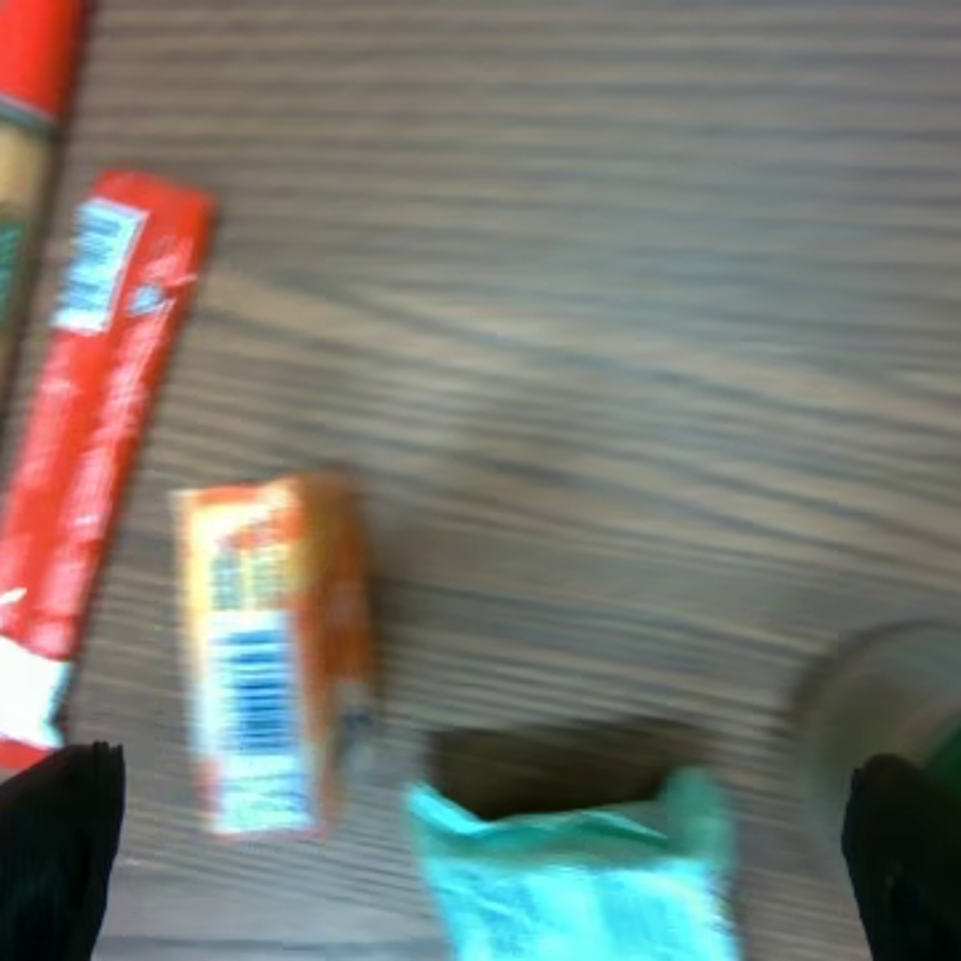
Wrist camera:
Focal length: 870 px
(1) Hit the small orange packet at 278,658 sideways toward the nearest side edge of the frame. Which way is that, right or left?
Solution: left
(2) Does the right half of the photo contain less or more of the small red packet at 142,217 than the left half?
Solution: less
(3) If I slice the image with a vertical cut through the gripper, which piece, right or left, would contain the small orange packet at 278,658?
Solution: left
